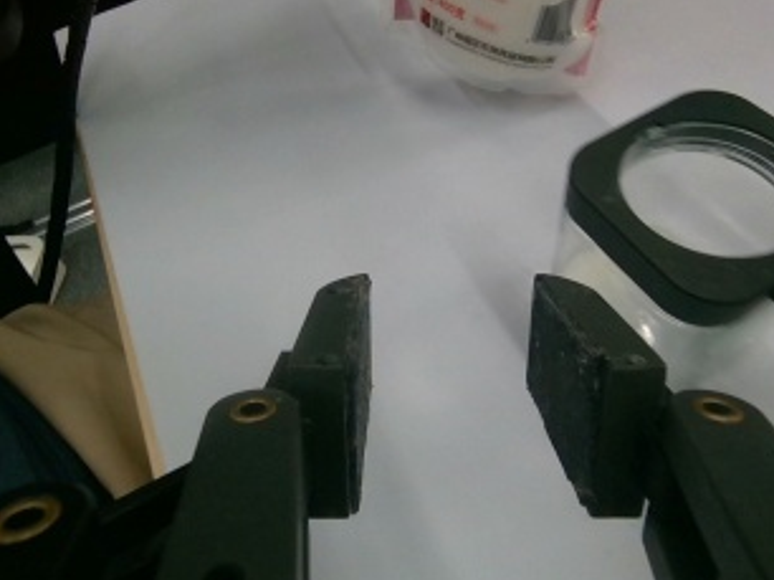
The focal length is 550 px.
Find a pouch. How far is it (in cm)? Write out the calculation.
Position in the image: (499, 31)
Edges: (421, 43), (593, 43)
Apparent size = 593 - 421 = 172 px
Actual size ~ 9.5 cm
Depth = focal length * actual size / apparent size = 550 * 9.5 / 172 = 30.4 cm
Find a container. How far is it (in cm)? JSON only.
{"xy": [717, 203], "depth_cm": 26.6}
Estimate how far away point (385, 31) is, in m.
0.373
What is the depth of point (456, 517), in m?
0.208
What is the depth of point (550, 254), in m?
0.264
